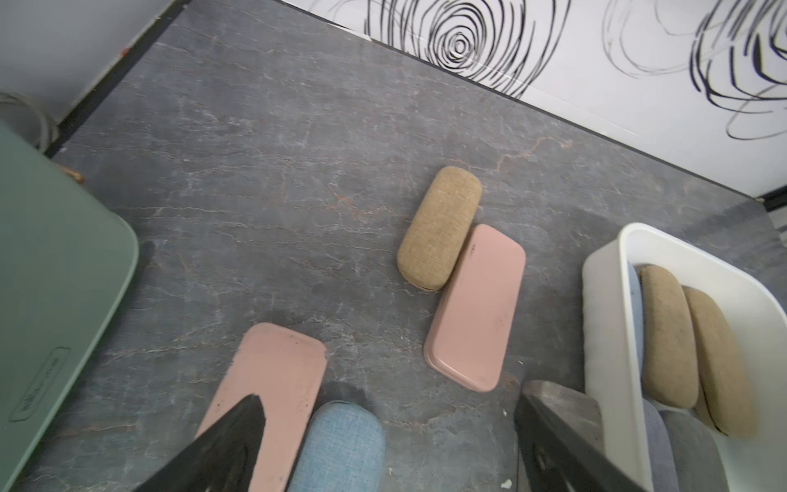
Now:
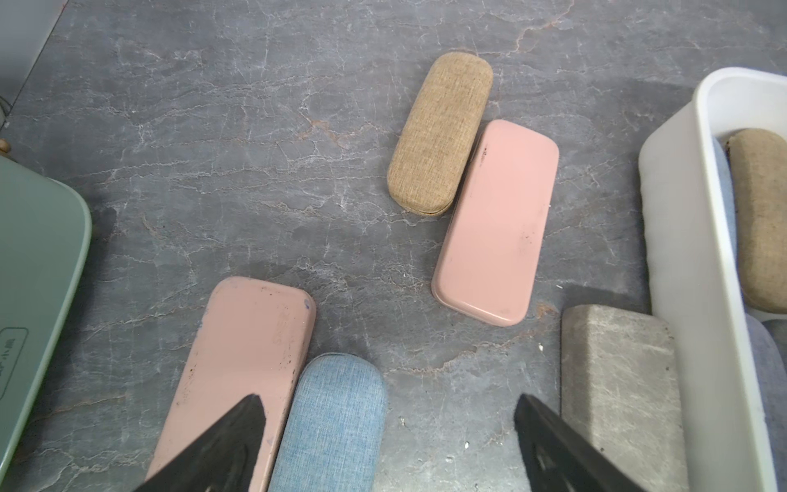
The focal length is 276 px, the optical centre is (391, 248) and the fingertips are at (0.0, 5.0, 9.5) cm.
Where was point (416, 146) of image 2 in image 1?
[423, 235]
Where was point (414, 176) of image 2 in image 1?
[420, 259]
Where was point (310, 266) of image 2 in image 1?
[324, 319]
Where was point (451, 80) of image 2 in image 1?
[452, 189]
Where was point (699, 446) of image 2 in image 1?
out of view
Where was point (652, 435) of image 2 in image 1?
out of view
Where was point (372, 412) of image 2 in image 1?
[373, 458]
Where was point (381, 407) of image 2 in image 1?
[381, 454]
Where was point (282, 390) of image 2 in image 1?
[297, 431]
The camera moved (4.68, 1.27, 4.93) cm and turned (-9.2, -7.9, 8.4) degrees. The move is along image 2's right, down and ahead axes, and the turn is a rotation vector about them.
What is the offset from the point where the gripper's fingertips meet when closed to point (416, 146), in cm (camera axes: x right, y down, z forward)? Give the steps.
Same point in image 1: (423, 235)
Lens distortion: small
Corrected for the turn = (423, 235) rotated by (9.2, 7.9, -8.4) degrees = (458, 181)
Disparity in x = 458 − 416 = 42 px
Pixels from centre = 458 − 391 = 67 px
Depth = (focal length × move right − pixels from centre × move ahead) ÷ disparity = (276 × 4.68 − 67 × 4.93) ÷ 42 = (1291.68 − 330.31) ÷ 42 = 961.37 ÷ 42 = 22.9 cm
Right of the camera ≈ 2.1 cm
Down from the camera ≈ -8.0 cm
Offset = (right, down, depth) − fingertips = (2.1, -8.0, 22.9) − (0.0, 5.0, 9.5) = (2.1, -13.0, 13.4) cm
Between the fingers? no
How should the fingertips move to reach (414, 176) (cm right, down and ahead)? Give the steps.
Same point in image 1: (420, 259)
Lens distortion: small
Corrected for the turn = (420, 259) rotated by (9.2, 7.9, -8.4) degrees = (458, 207)
Disparity in x = 458 − 414 = 44 px
Pixels from centre = 458 − 391 = 67 px
Depth = (focal length × move right − pixels from centre × move ahead) ÷ disparity = (276 × 4.68 − 67 × 4.93) ÷ 44 = (1291.68 − 330.31) ÷ 44 = 961.37 ÷ 44 = 21.8 cm
Right of the camera ≈ 1.8 cm
Down from the camera ≈ -5.3 cm
Offset = (right, down, depth) − fingertips = (1.8, -5.3, 21.8) − (0.0, 5.0, 9.5) = (1.8, -10.3, 12.3) cm
Between the fingers? no
